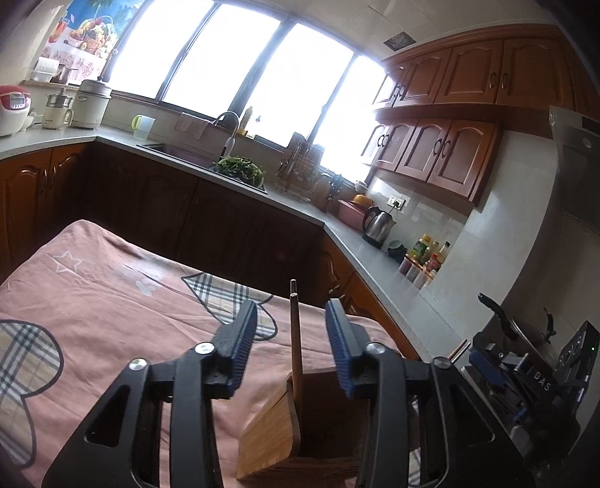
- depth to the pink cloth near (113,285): 11.3 inches.
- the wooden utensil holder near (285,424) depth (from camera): 4.9 inches.
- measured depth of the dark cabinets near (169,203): 43.0 inches.
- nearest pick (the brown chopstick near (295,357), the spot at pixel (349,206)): The brown chopstick near (295,357).
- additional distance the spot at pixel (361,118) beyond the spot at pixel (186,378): 66.3 inches.
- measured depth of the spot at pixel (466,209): 34.2 inches.
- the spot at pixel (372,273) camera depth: 32.1 inches.
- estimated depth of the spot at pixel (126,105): 48.3 inches.
